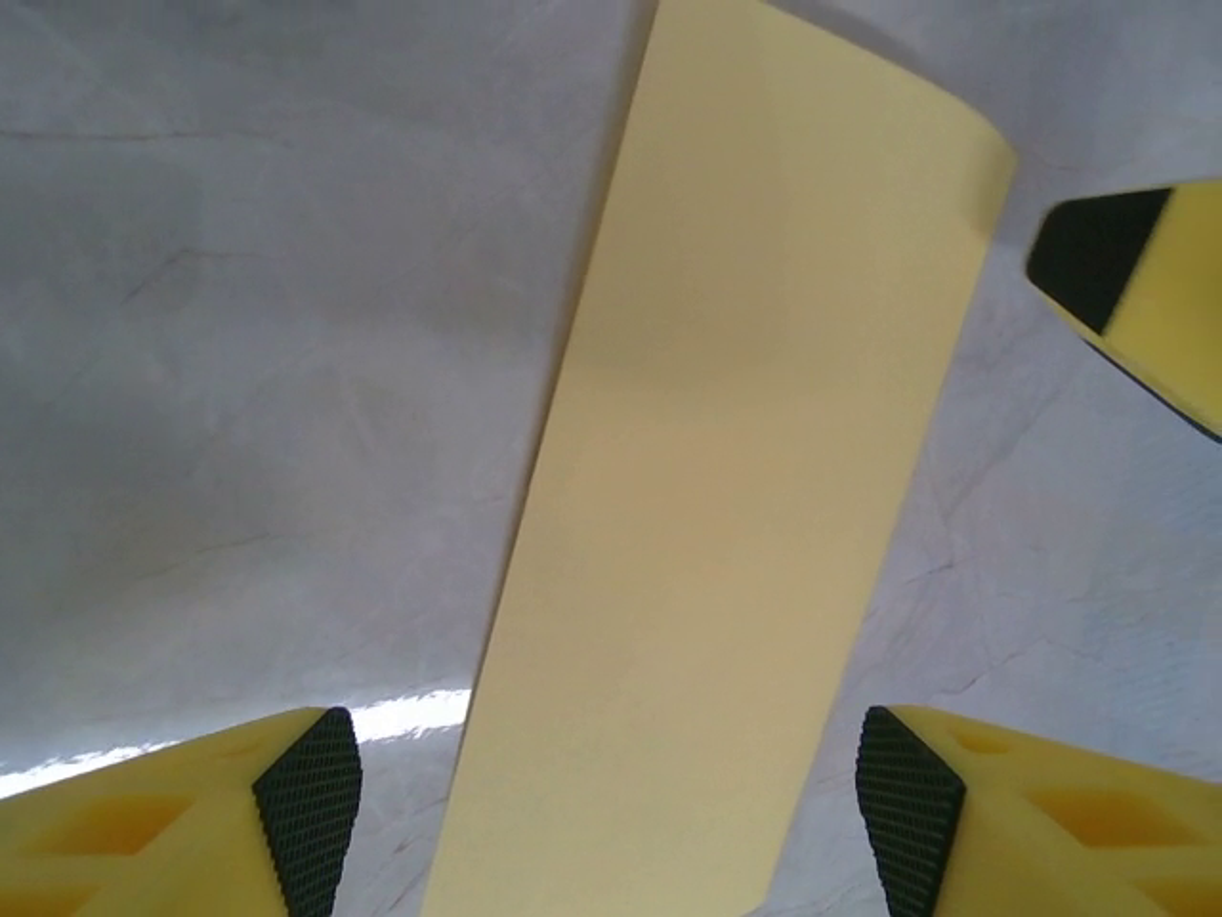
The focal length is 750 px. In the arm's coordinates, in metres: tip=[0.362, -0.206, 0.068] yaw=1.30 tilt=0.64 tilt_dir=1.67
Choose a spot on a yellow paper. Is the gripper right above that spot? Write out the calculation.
Yellow paper: pixel (804, 201)
Spot straight below the gripper: (444, 606)
Gap right in the image ≈ 0.084 m
Gap up in the image ≈ 0.072 m
Image right, in the arm's axes = (cos(yaw), sin(yaw)) = (cos(1.30), sin(1.30)) = (0.267, 0.964)
Image up, in the arm's axes = (-sin(yaw), cos(yaw)) = (-0.964, 0.267)
Move = gap right × image right + gap up × image up = 0.084 × (0.267, 0.964) + 0.072 × (-0.964, 0.267) = (-0.047, 0.100) m
Target = tip + move = (0.362, -0.206) + (-0.047, 0.100) = (0.315, -0.106) m
Distance to move = √((-0.047)² + 0.100²) = 0.110 m
Lined up (within 0.02 m)? 0.110 ≥ 0.02, so no
